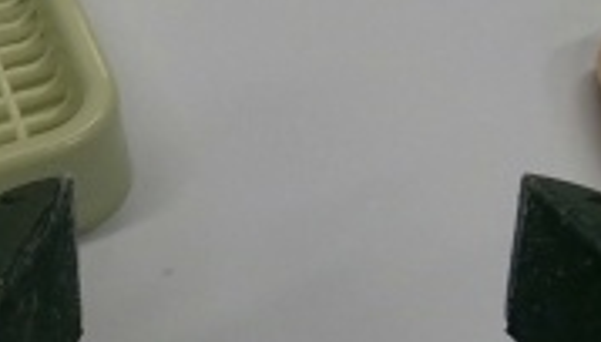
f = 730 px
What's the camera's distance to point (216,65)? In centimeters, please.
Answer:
Around 22.7 centimeters.
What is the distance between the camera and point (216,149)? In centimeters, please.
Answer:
Around 20.7 centimeters.
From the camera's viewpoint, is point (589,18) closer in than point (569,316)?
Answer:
Nope.
